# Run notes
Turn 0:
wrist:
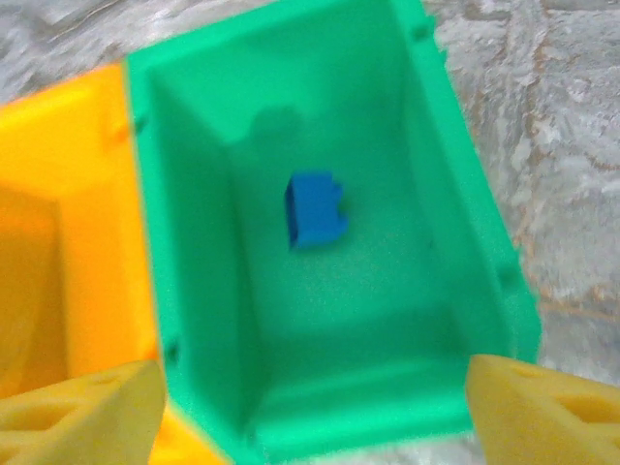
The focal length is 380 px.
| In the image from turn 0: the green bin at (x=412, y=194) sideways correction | right by 5.2 cm |
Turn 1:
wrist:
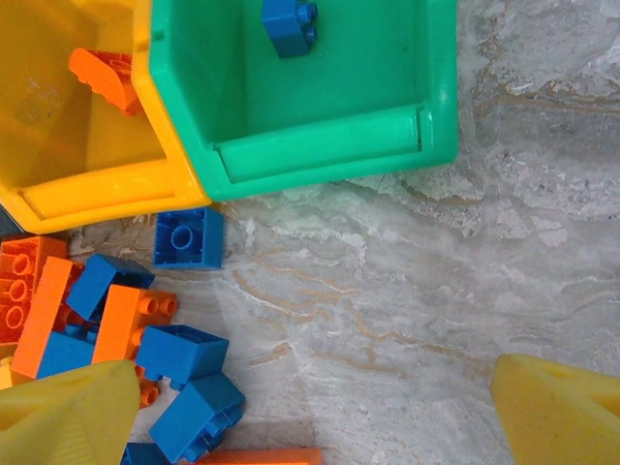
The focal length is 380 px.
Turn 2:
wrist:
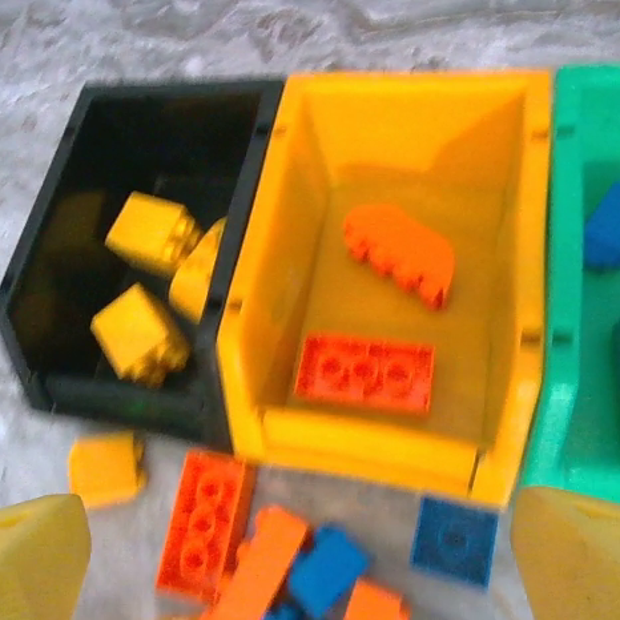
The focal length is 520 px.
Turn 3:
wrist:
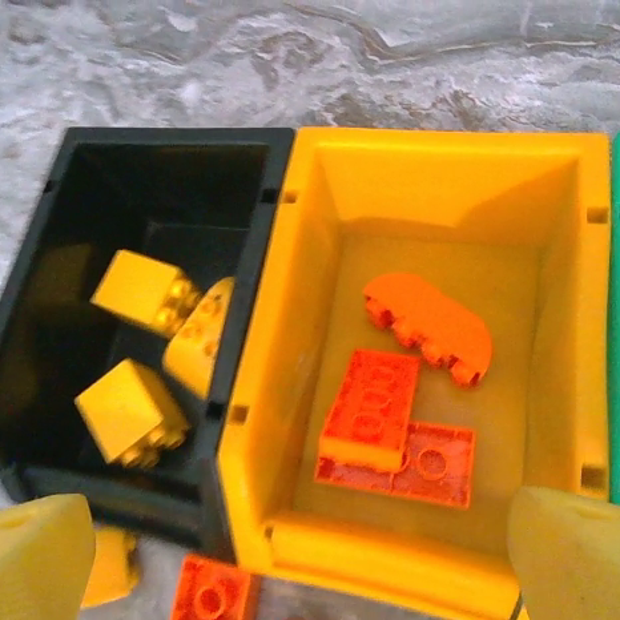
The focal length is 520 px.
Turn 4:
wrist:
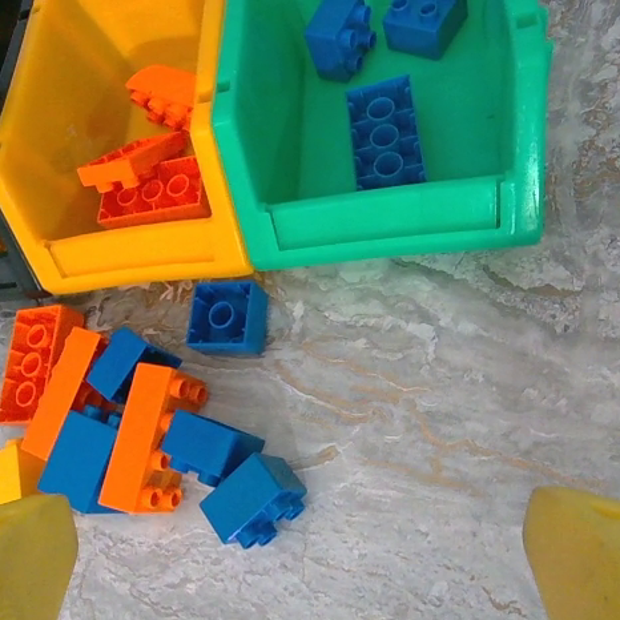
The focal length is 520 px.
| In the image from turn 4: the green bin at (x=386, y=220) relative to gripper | right by 3.6 cm, up by 1.9 cm, forward by 13.7 cm |
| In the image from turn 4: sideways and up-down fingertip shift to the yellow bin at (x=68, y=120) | left by 12.5 cm, up by 5.0 cm |
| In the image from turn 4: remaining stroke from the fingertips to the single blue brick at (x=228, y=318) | 16.2 cm |
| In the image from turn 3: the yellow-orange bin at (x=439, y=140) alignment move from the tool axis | right by 5.7 cm, up by 4.9 cm |
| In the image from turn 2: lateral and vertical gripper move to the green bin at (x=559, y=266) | right by 9.5 cm, up by 1.0 cm |
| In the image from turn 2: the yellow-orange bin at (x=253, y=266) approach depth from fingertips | 13.8 cm |
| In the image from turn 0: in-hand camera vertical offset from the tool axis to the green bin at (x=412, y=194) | up by 0.6 cm |
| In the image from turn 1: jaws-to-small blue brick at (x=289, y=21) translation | left by 1.2 cm, up by 8.8 cm, forward by 16.2 cm |
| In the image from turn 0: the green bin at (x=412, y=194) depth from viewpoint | 19.8 cm |
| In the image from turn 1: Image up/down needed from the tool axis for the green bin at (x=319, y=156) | up |
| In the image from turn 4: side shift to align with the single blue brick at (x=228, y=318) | left by 3.3 cm |
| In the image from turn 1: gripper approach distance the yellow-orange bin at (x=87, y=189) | 12.4 cm |
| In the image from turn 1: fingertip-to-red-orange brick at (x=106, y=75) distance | 22.3 cm |
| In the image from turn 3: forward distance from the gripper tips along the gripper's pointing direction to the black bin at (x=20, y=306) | 14.3 cm |
